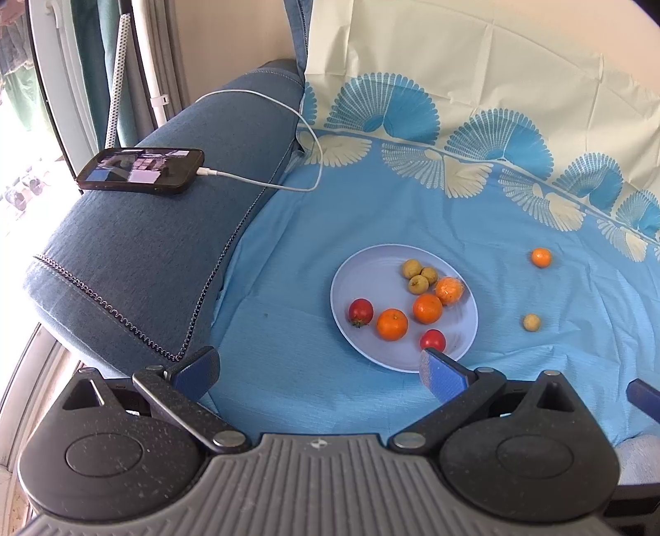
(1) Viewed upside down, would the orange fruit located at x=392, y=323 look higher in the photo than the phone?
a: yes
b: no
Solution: a
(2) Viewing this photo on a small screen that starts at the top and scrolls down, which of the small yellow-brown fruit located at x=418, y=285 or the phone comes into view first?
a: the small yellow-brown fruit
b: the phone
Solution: b
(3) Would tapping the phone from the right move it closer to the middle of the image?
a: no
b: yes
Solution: a
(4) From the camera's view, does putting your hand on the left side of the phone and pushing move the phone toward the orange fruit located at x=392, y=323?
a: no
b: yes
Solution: b
